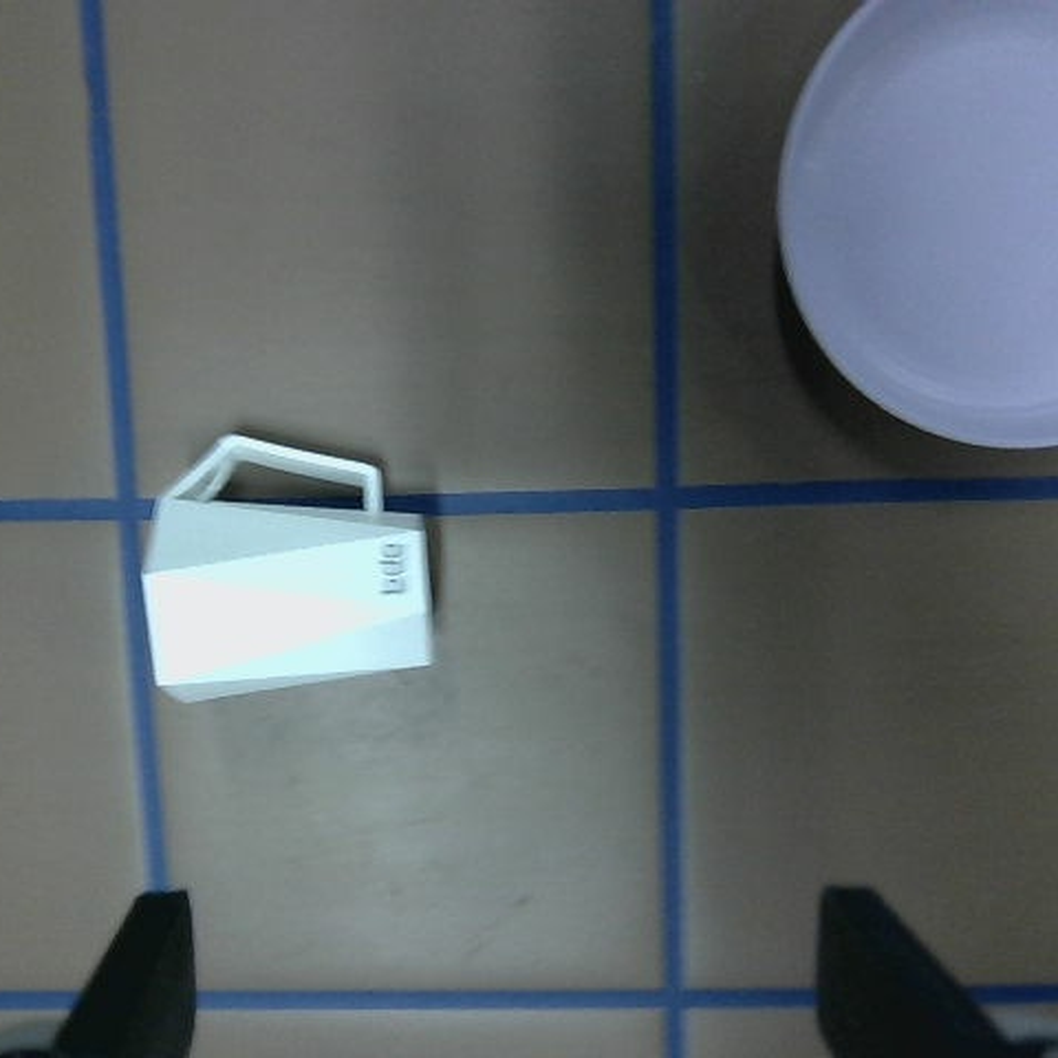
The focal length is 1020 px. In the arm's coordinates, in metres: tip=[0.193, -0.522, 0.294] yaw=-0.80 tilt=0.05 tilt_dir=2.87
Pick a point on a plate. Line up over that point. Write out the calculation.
Plate: pixel (957, 170)
Going straight down, the gripper lands at: (490, 572)
Offset right in the picture ≈ 0.192 m
Offset up in the picture ≈ 0.169 m
Picture right, in the arm's axes = (cos(yaw), sin(yaw)) = (cos(-0.80), sin(-0.80)) = (0.697, -0.717)
Picture up, in the arm's axes = (-sin(yaw), cos(yaw)) = (0.717, 0.697)
Move = offset right × picture right + offset up × picture up = 0.192 × (0.697, -0.717) + 0.169 × (0.717, 0.697) = (0.255, -0.020) m
Goal = tip + move = (0.193, -0.522) + (0.255, -0.020) = (0.448, -0.542) m
Distance to move = √(0.255² + (-0.020)²) = 0.256 m
Lined up before moving (within 0.02 m)? 0.256 ≥ 0.02, so no
